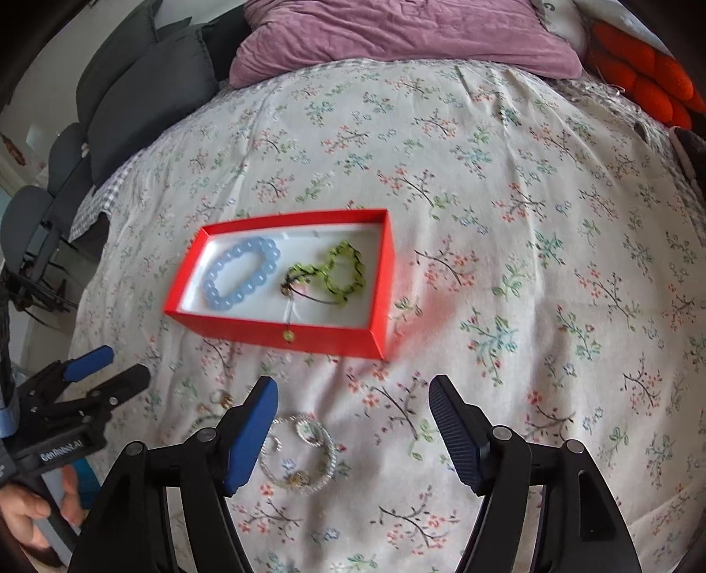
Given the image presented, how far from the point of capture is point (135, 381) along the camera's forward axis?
0.135m

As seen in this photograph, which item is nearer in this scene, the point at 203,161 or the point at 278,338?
the point at 278,338

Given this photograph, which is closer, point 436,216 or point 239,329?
point 239,329

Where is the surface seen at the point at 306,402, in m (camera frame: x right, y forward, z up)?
(-0.036, 0.193, -0.069)

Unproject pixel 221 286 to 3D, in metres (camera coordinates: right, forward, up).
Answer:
(-0.110, 0.207, 0.020)

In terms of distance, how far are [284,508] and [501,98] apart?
506 millimetres

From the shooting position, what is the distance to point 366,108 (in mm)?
289

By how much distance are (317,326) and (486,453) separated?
0.109m

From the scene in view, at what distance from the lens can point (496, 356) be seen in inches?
6.75

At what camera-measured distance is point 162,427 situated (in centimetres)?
20.7

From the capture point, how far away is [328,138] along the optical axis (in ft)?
0.962

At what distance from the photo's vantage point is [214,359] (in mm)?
224

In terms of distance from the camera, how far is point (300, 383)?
0.199 meters

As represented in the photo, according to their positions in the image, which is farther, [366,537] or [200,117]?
[200,117]

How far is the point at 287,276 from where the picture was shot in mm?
190

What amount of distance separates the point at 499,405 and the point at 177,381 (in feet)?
0.937

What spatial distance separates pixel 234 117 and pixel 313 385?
461 mm

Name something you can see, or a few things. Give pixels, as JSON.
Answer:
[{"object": "red box", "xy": [282, 337]}]
